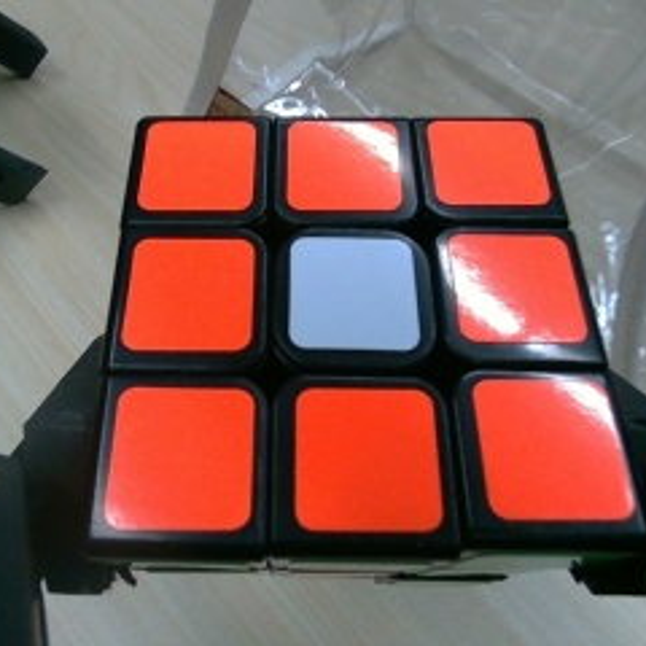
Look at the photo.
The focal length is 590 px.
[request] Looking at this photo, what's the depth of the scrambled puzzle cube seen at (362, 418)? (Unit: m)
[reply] From the viewpoint of this photo, the scrambled puzzle cube seen at (362, 418) is 0.064 m away.
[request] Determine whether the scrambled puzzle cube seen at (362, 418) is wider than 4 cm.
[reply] yes
